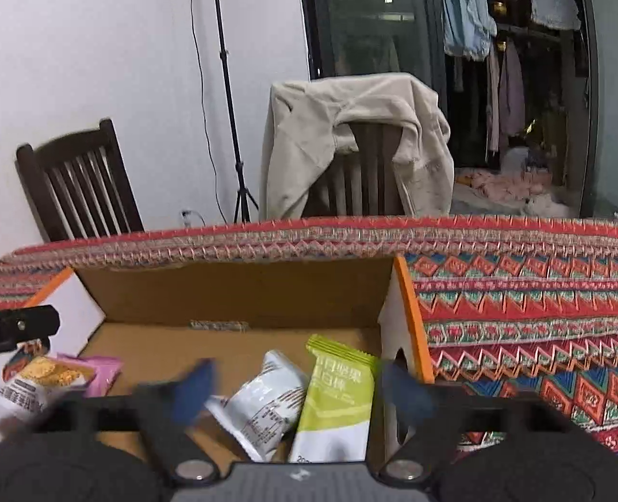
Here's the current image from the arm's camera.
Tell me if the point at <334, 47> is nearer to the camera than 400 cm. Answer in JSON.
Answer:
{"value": true}
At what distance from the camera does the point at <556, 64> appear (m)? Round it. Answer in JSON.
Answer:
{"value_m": 2.55}
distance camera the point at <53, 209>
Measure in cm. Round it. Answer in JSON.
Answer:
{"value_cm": 71}
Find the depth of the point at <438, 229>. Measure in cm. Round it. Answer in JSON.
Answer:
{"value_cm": 47}
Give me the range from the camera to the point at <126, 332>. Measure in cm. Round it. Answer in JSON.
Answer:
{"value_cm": 32}
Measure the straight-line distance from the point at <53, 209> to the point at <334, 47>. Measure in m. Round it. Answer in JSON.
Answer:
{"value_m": 1.50}
